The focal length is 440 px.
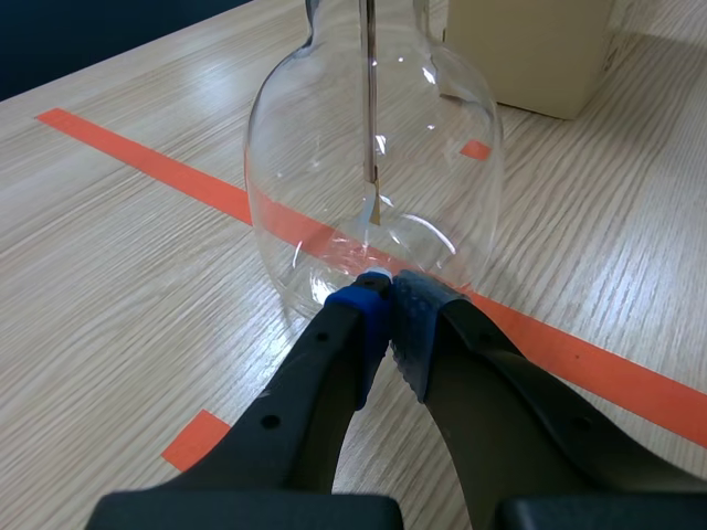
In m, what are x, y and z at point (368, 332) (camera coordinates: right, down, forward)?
(0.003, 0.015, 0.108)

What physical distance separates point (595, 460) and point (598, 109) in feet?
0.94

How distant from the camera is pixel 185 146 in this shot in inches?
11.47

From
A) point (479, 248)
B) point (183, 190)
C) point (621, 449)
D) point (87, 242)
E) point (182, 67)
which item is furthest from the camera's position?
point (182, 67)

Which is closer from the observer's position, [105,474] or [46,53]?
[105,474]

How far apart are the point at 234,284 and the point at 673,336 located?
0.18 meters

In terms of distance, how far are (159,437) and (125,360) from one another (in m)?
0.04

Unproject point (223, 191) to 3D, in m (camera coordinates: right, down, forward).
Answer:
(-0.077, -0.048, 0.251)

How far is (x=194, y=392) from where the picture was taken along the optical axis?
0.532 ft

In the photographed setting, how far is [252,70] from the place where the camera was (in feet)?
1.23

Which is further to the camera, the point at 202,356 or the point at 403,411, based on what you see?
the point at 202,356

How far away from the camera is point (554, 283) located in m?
0.18

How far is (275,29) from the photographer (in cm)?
44.6

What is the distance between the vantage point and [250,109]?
32.3cm

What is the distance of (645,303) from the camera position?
174mm

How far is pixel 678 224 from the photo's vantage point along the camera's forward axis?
0.664ft

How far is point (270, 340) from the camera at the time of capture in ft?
0.58

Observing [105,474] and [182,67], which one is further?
[182,67]

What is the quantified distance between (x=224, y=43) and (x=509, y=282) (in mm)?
389

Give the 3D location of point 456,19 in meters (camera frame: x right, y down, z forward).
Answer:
(0.064, -0.165, 0.278)

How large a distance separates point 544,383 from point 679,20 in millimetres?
457

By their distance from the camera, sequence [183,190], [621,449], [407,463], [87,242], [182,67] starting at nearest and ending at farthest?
[621,449]
[407,463]
[87,242]
[183,190]
[182,67]

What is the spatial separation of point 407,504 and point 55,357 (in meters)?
0.15
